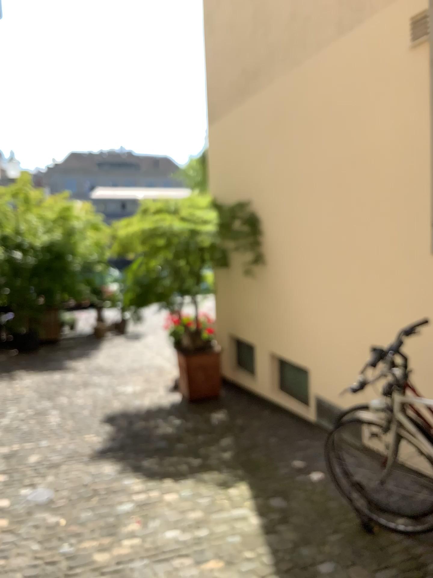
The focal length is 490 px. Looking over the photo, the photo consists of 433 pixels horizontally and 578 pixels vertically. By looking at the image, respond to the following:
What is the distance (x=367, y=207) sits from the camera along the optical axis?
3371 millimetres

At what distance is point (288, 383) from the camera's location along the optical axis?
182 inches

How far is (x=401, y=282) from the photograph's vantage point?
3102 mm

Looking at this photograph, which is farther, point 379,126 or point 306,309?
point 306,309

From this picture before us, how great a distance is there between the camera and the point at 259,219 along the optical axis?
4898 mm

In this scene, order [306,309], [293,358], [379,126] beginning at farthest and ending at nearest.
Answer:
[293,358] > [306,309] > [379,126]

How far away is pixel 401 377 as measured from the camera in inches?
91.3

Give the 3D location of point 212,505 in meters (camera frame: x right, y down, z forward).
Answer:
(-0.03, 1.33, 3.01)

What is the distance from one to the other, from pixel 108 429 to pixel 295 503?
2251 mm

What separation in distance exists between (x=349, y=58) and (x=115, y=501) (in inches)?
132

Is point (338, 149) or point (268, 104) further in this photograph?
point (268, 104)

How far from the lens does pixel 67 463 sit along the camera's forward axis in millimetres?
3811

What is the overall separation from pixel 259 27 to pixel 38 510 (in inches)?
174

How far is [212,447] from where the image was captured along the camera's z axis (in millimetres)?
4023

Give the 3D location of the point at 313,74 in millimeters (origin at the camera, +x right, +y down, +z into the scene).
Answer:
(756, -1673, 3873)

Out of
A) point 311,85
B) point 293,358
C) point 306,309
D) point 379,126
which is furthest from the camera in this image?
point 293,358

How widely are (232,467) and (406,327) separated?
1591 mm

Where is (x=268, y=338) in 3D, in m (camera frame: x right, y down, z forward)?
(0.52, 0.52, 4.99)

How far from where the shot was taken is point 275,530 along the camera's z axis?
8.85 feet

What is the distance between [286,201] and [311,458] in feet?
7.14

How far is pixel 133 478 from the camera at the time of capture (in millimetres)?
3447

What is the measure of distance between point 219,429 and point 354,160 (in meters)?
2.59
